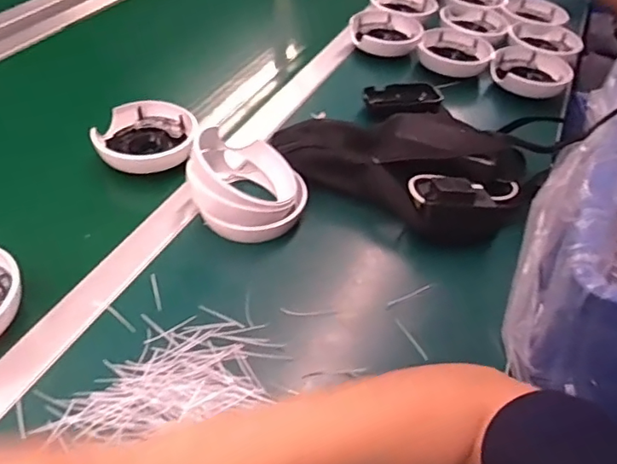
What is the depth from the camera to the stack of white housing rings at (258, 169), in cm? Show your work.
Edge pixels: (187, 182), (304, 182)
True span parallel to the image plane ≈ 12.5 cm
Span in pixels = 304 − 187 = 117 px
Focal length ≈ 520 px
Depth = focal length × true span ÷ span in pixels = 520 × 12.5 ÷ 117 = 55.6 cm
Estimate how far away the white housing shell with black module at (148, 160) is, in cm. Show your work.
Edge pixels: (88, 131), (197, 131)
True span parallel to the image plane ≈ 13.0 cm
Span in pixels = 197 − 88 = 109 px
Depth = focal length × true span ÷ span in pixels = 520 × 13.0 ÷ 109 = 62.0 cm
